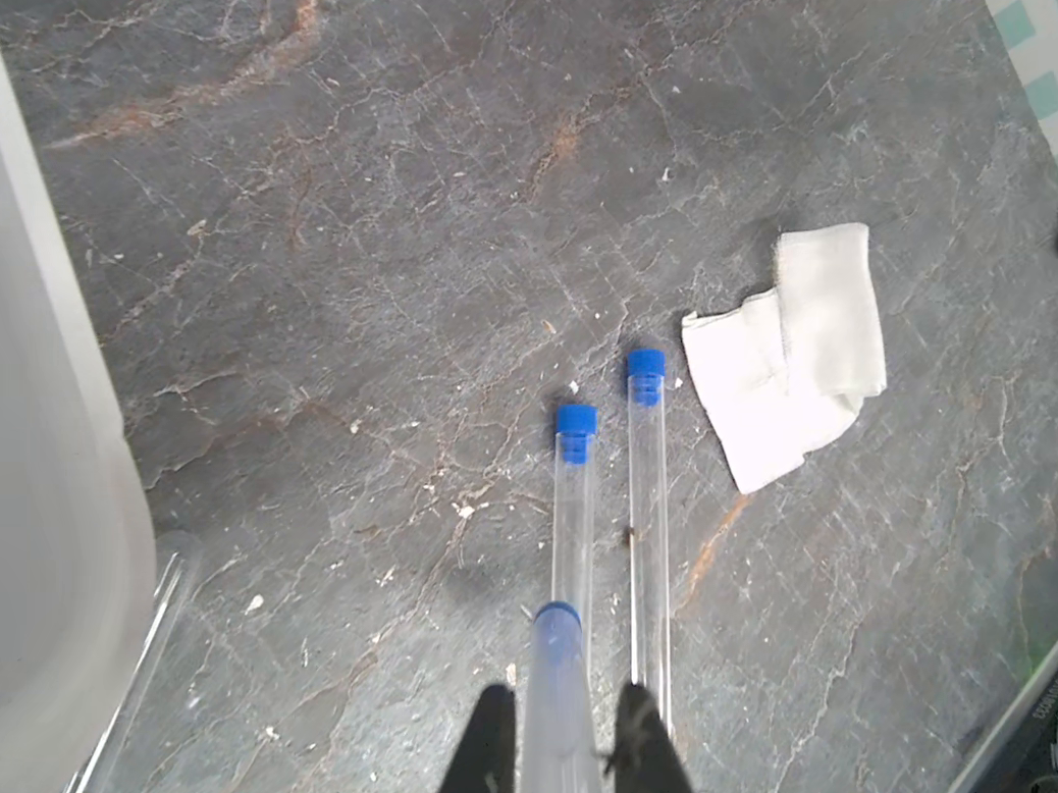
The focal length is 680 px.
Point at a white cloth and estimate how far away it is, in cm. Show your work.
Pixel: (796, 340)
Endpoints: (697, 394), (877, 315)
Size in pixels = sqrt((877 - 697)^2 + (394 - 315)^2) = 197 px
Actual size: about 8.7 cm
Depth = focal length * actual size / size in pixels = 680 * 8.7 / 197 = 30.0 cm
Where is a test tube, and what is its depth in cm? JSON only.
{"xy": [646, 362], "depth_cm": 27.8}
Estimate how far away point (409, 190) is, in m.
0.262
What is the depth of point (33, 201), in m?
0.147
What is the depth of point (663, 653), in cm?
26.7
